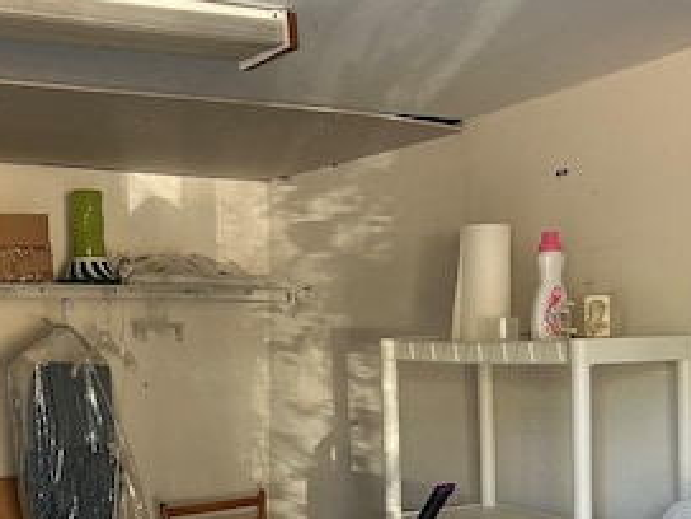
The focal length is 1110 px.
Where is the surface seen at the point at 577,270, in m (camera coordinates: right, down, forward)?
(0.57, 0.03, 2.68)

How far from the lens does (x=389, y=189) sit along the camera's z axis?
3.45 metres

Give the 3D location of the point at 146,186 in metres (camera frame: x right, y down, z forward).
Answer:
(-0.68, -0.24, 3.94)

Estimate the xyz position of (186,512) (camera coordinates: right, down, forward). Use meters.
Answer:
(-0.55, 0.87, 3.81)

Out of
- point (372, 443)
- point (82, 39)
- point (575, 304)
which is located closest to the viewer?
point (82, 39)

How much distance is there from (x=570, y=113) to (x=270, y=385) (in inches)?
70.2

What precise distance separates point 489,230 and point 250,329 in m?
1.64

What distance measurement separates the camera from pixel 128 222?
3.89m

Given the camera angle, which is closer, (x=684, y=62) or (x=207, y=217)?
(x=684, y=62)

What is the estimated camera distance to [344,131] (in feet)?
10.3

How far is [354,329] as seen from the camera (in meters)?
3.63

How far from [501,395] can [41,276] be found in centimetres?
149

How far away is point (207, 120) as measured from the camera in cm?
300

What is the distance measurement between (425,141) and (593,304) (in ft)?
3.34

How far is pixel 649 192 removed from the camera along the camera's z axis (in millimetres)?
2485

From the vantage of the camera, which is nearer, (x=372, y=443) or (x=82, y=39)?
(x=82, y=39)

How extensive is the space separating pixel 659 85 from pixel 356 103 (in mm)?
780

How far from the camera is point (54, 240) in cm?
376

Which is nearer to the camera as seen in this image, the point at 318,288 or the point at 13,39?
the point at 13,39

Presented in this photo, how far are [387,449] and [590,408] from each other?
1.93 feet

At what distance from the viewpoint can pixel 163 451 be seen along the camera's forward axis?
387 cm

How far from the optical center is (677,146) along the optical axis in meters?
2.42

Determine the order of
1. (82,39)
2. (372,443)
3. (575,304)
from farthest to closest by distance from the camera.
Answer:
1. (372,443)
2. (575,304)
3. (82,39)
